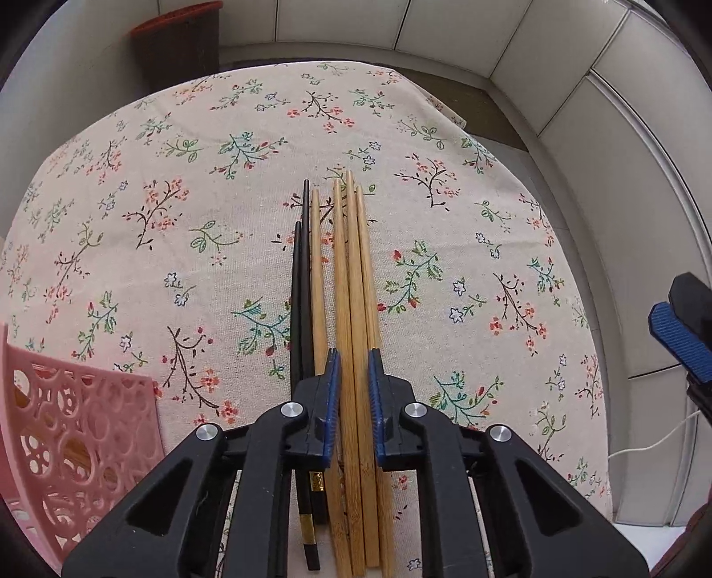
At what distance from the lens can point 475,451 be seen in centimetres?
6.3

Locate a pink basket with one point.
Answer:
(89,427)

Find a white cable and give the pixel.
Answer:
(654, 445)

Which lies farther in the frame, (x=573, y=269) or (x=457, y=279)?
(x=573, y=269)

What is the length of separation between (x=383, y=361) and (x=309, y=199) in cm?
10.5

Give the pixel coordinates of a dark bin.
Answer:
(177,48)

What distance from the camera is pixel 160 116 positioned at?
164mm

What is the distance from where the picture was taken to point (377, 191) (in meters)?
0.174

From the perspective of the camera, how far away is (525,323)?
160 mm

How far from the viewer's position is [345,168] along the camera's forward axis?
17.6 cm

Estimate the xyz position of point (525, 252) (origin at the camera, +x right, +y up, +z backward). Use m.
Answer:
(0.132, 0.030, -0.183)

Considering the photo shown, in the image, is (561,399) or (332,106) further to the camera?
(332,106)

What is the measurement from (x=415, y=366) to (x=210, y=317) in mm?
111

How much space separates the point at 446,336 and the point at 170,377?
0.498 feet

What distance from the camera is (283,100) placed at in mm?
186

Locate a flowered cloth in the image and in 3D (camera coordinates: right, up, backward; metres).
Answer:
(213,187), at (-0.093, 0.068, -0.154)

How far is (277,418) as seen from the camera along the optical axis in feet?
0.233

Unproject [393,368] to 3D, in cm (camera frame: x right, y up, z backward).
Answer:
(1.9, -3.9, -13.6)

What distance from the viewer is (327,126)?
186 mm

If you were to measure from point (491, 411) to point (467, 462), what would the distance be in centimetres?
9.0

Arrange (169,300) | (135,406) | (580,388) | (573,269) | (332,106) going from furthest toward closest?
1. (573,269)
2. (332,106)
3. (580,388)
4. (169,300)
5. (135,406)
